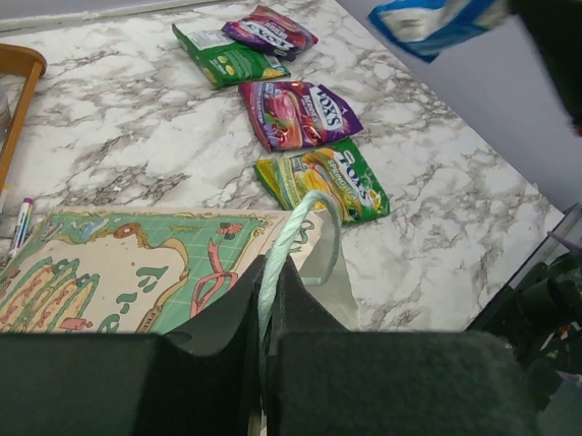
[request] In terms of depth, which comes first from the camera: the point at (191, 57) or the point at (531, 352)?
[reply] That's the point at (531, 352).
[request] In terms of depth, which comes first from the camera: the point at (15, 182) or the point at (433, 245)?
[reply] That's the point at (15, 182).
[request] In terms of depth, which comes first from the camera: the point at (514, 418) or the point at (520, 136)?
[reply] That's the point at (514, 418).
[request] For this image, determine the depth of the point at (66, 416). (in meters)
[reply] Somewhere near 0.029m.
